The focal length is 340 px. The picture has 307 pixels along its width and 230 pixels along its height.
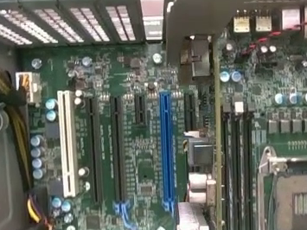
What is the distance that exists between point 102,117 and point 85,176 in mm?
53

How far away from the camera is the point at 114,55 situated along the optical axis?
0.965ft

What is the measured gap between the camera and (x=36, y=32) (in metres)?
0.25

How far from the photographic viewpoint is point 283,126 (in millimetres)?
282

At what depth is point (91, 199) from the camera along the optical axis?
11.44 inches

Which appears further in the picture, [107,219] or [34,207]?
[107,219]

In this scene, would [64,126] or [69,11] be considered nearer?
[69,11]

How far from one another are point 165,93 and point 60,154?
0.10m

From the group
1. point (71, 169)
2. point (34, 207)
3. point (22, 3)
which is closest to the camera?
point (22, 3)

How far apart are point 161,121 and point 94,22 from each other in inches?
3.92

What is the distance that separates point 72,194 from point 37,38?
0.12 meters

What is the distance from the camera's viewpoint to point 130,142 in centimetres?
29.2

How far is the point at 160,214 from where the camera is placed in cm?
28.9

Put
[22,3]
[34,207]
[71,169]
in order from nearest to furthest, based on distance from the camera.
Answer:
1. [22,3]
2. [34,207]
3. [71,169]

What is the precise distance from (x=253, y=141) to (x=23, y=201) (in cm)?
20.2

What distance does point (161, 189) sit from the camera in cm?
29.0

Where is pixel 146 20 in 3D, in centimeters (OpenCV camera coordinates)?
(-0.4, -6.1, 22.8)

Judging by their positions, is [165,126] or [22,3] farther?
[165,126]

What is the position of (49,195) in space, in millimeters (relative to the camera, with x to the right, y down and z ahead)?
(-89, 69, 291)

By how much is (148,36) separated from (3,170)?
150 millimetres

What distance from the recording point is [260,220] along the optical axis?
286 millimetres

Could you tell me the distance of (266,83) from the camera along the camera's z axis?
11.40 inches

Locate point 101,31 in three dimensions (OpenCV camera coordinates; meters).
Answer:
(-0.037, -0.060, 0.254)
